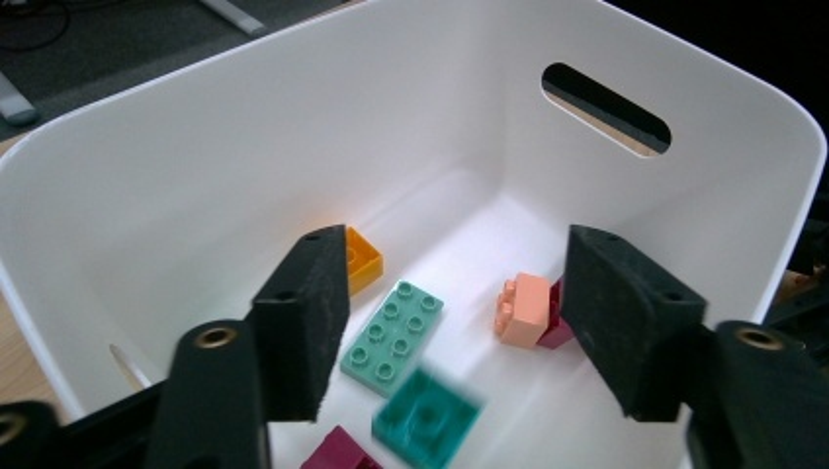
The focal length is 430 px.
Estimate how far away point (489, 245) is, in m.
0.29
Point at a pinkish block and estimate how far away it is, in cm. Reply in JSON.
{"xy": [341, 444], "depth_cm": 19.0}
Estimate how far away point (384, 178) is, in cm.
28.1
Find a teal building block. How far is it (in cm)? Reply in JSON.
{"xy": [378, 356], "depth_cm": 22.6}
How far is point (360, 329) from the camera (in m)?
0.25
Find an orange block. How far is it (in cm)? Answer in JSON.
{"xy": [523, 307], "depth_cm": 23.3}
